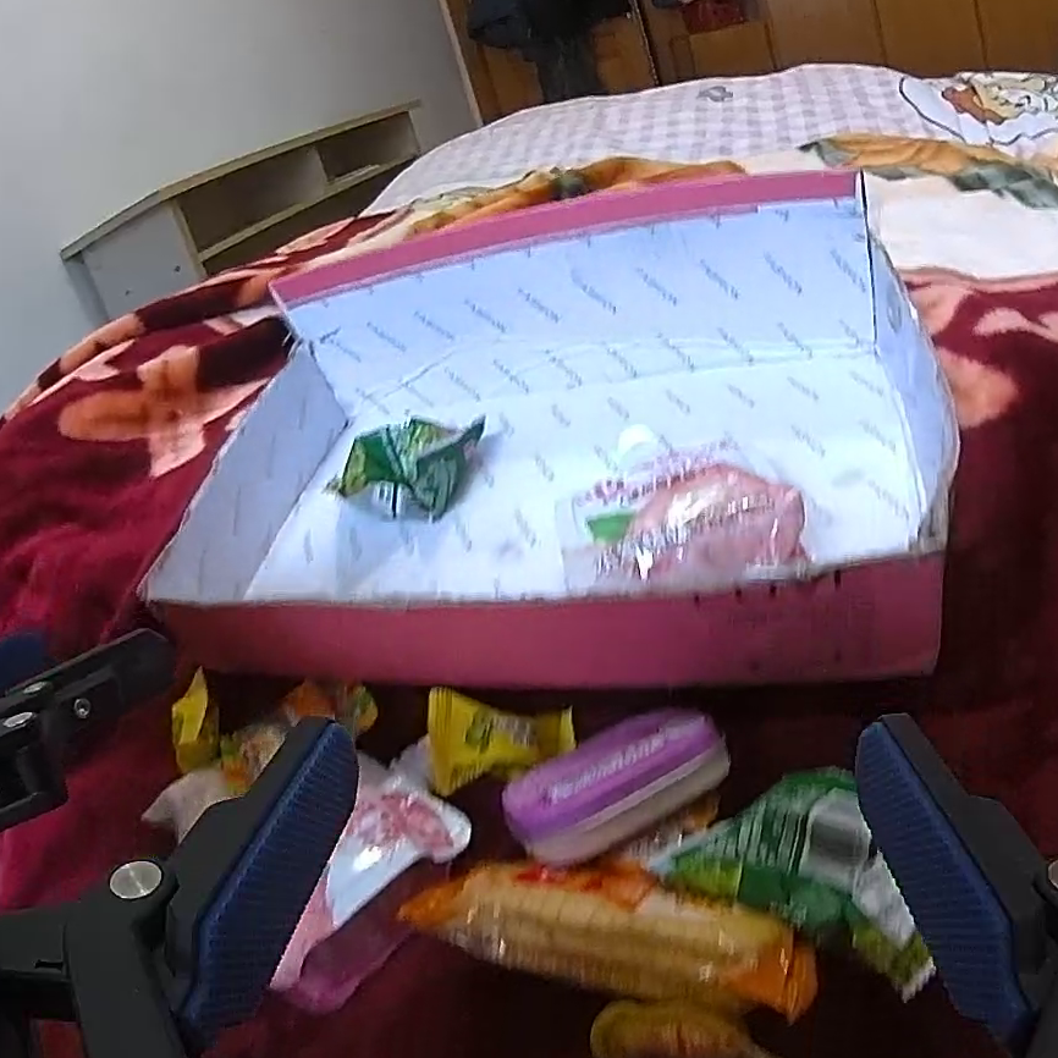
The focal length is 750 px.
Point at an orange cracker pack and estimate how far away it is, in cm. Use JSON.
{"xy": [609, 930], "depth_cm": 14.2}
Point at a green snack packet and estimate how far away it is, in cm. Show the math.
Pixel: (413, 459)
Opposite edges: (383, 514), (424, 419)
Span in pixels = √((424 − 383)² + (514 − 419)²) = 103 px
True span ≈ 4.1 cm
Distance from the camera = focal length × true span ÷ span in pixels = 750 × 4.1 ÷ 103 = 29.9 cm
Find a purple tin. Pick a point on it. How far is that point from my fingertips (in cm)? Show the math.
Where the fingertips would meet: pixel (616, 727), depth ≈ 12.9 cm
Purple tin: pixel (615, 781), depth ≈ 17.5 cm
Ahead = object depth − fingertip depth = 17.5 − 12.9 = 4.6 cm
Right of the fingertips ≈ 0.0 cm
Down from the fingertips ≈ 2.7 cm
Distance = √(ahead² + right² + down²) = √(4.6² + 0.0² + 2.7²) = 5.3 cm
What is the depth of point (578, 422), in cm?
32.5
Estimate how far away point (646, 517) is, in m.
0.215
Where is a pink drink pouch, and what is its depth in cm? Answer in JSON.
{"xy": [687, 519], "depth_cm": 21.0}
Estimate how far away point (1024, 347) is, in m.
0.265
